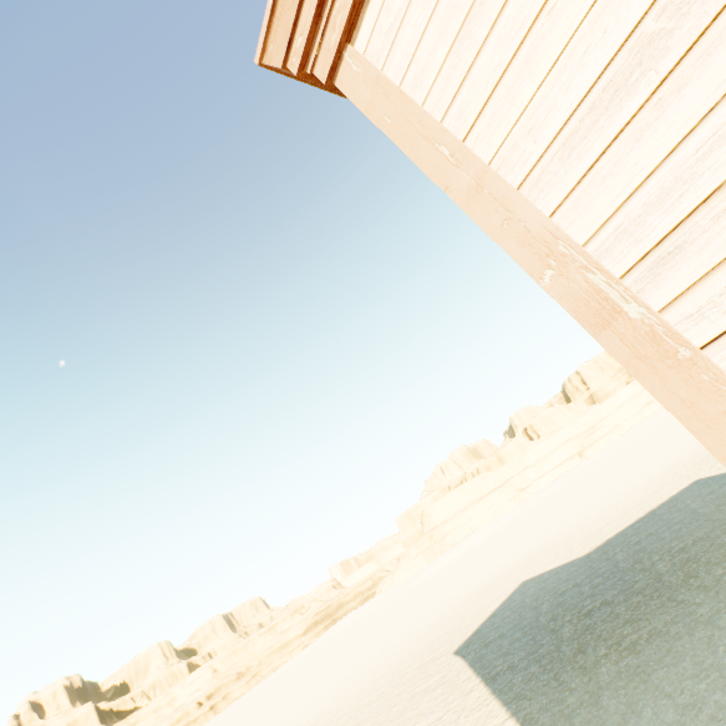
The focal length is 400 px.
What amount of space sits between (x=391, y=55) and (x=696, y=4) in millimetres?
1167

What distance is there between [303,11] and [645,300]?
2154 millimetres

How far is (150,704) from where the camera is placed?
78588mm

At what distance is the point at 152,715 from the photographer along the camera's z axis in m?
76.2

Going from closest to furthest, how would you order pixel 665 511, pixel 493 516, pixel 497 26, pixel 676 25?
1. pixel 676 25
2. pixel 497 26
3. pixel 665 511
4. pixel 493 516

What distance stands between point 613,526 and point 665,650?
47.2ft

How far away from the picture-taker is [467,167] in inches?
62.8

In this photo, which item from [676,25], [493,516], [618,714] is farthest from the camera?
[493,516]

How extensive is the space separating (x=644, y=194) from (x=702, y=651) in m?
11.0

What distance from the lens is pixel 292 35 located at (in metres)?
2.14

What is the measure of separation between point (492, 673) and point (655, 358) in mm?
16356

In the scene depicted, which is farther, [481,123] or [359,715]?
[359,715]

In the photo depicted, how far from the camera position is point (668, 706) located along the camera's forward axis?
23.3ft

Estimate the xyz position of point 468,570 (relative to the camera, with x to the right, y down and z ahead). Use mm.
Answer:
(10758, 21026, 39952)

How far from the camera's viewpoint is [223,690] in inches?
3034

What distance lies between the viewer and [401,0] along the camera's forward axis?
1.75 m

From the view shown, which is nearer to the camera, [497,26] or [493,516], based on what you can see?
[497,26]

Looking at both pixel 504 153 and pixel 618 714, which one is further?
pixel 618 714

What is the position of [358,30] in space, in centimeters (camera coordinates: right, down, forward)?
(-2, -162, 196)

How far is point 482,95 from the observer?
60.3 inches

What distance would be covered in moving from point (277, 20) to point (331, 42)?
39 centimetres

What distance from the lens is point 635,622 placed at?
10551 mm

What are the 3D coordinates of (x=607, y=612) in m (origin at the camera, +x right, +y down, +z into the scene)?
(7.56, 7.70, 12.16)
